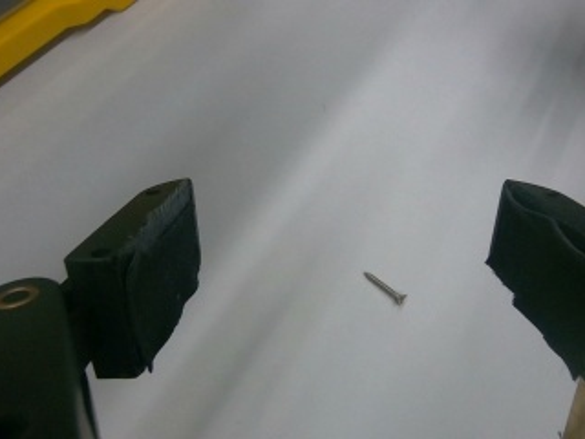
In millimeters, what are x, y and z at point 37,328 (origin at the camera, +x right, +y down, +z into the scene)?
(-39, 17, 64)

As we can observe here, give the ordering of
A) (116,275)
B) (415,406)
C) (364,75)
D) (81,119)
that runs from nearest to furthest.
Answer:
(116,275) → (415,406) → (81,119) → (364,75)

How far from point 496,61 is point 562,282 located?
0.848 feet

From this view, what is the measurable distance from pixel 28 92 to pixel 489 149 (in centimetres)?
26.9

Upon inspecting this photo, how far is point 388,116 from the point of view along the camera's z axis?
0.25 metres

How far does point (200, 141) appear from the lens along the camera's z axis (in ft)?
0.73

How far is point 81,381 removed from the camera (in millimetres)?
56

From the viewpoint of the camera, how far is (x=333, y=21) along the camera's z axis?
267mm

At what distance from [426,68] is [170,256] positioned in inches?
9.48

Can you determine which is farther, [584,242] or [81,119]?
[81,119]

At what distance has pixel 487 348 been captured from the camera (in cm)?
20.4

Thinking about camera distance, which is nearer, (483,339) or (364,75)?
(483,339)

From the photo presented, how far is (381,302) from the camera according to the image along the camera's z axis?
20.5cm

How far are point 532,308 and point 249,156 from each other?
16.9 centimetres

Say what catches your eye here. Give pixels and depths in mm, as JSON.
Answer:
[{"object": "screw", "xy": [386, 286], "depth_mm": 207}]

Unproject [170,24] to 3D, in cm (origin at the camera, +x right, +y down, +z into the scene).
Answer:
(-7.3, -11.8, 24.5)

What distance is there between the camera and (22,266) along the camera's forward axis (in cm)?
18.7

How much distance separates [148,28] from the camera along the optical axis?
0.24m
